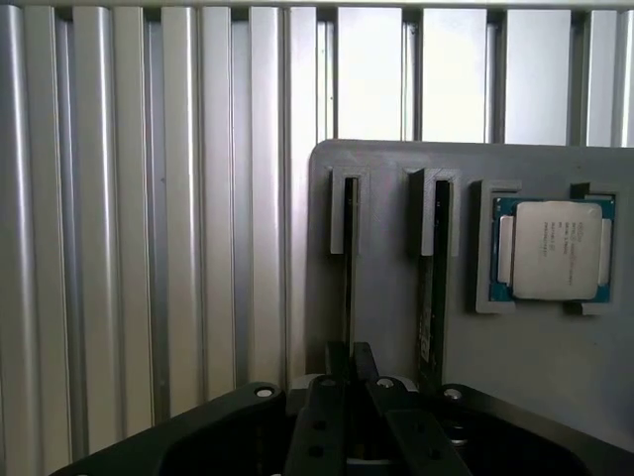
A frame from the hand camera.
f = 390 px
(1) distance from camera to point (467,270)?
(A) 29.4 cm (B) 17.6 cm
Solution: B
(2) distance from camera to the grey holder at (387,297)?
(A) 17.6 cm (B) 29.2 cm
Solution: A
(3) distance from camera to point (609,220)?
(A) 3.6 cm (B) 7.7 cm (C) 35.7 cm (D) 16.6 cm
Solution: D
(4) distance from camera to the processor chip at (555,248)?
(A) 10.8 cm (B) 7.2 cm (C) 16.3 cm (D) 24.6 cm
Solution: C
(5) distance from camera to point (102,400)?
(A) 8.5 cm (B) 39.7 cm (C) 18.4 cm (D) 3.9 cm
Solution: C
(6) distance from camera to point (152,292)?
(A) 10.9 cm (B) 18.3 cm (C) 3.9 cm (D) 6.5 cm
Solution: B
